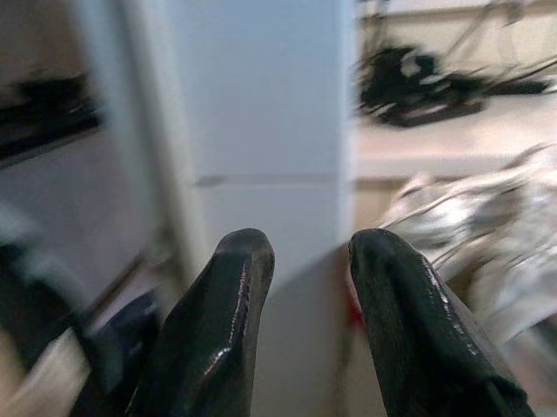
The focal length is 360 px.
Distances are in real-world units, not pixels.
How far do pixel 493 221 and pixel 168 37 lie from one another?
0.272 m

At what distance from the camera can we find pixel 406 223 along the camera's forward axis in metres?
0.278

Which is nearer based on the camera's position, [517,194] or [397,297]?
[397,297]

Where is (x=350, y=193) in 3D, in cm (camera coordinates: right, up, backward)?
(5.7, 1.2, -29.8)

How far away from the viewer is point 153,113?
26.4 centimetres

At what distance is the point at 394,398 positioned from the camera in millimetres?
70

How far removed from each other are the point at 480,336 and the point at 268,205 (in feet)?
0.832

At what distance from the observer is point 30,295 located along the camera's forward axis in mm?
234

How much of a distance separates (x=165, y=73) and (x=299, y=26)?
101mm

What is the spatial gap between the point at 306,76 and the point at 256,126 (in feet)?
0.175

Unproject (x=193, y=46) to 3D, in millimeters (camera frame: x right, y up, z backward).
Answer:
(-62, 114, -248)

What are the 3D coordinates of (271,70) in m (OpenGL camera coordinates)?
(-0.008, 0.098, -0.254)

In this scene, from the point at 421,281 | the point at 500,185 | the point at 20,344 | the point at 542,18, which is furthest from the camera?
the point at 542,18

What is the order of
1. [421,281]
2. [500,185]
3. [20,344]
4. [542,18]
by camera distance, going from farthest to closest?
[542,18], [500,185], [20,344], [421,281]

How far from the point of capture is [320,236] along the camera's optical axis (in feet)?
1.040

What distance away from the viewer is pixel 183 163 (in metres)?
0.288

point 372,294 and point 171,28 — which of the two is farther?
point 171,28

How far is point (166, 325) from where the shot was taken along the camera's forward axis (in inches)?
2.49

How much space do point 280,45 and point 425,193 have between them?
16.5 centimetres

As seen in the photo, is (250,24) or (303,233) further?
(303,233)

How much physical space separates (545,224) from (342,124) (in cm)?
15.2

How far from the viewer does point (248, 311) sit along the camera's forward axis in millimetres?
66

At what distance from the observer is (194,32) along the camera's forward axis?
0.244m
